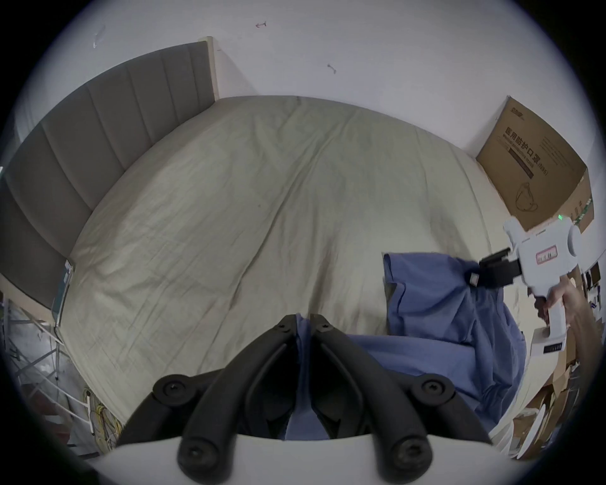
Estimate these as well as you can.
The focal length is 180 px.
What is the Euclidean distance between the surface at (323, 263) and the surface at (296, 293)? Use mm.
Around 56 mm.
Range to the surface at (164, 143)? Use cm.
41.8 cm.
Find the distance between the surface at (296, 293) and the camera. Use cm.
Roughly 21.6 cm.
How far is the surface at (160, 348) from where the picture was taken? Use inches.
The depth is 6.2 in.
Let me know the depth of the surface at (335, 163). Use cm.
Depth: 36.2 cm.
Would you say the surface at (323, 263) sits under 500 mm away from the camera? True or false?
True
